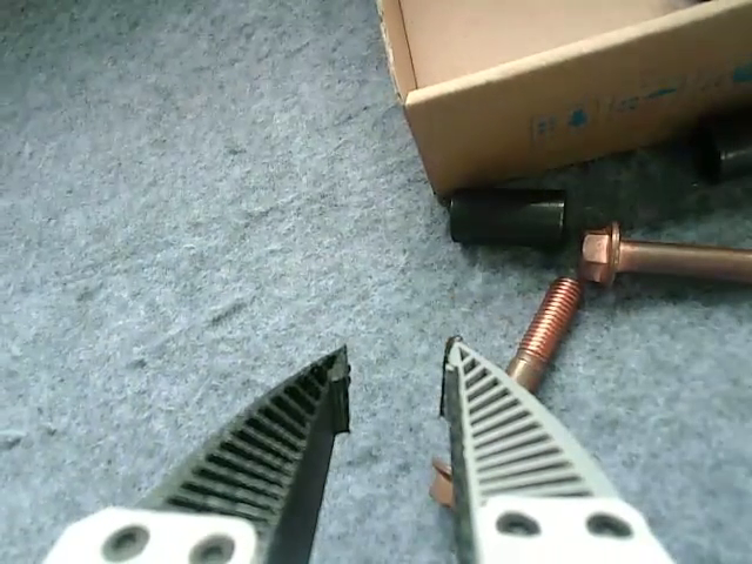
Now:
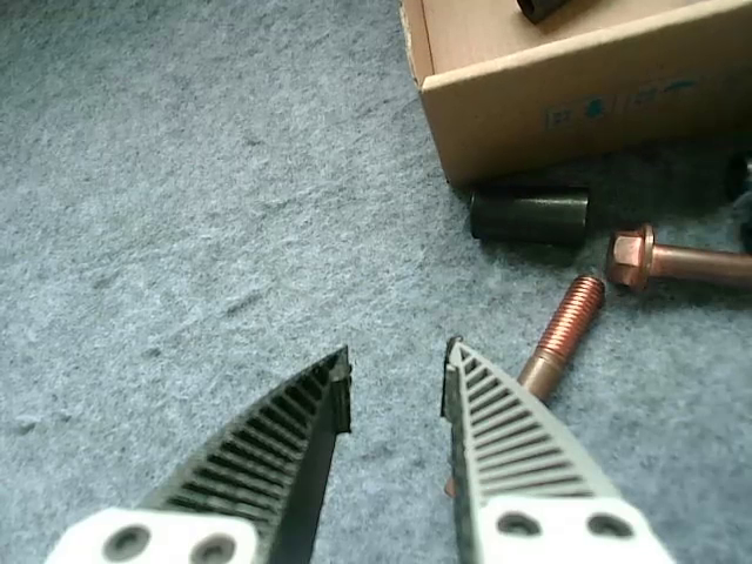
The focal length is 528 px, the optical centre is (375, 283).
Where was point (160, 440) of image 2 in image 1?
[146, 451]
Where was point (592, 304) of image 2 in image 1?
[572, 305]
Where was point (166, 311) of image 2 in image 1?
[150, 322]
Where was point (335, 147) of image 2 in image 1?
[317, 154]
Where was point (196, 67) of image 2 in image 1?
[178, 78]
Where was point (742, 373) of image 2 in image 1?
[719, 369]
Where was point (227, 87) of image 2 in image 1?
[208, 97]
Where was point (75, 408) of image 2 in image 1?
[61, 421]
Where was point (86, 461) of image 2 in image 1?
[72, 474]
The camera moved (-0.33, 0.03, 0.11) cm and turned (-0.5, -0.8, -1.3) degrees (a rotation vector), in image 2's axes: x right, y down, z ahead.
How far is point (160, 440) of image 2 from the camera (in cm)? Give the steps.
In image 1: (146, 451)
Lens distortion: small
Corrected for the turn = (146, 451) rotated by (0.5, 0.8, 1.3) degrees = (152, 440)
Disparity in x = 152 − 160 = -8 px, too small to triangulate
Estimated depth ≈ 18.5 cm
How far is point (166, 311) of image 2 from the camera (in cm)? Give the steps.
In image 1: (150, 322)
Lens distortion: small
Corrected for the turn = (150, 322) rotated by (0.5, 0.8, 1.3) degrees = (158, 312)
Disparity in x = 158 − 166 = -8 px, too small to triangulate
Estimated depth ≈ 20.4 cm
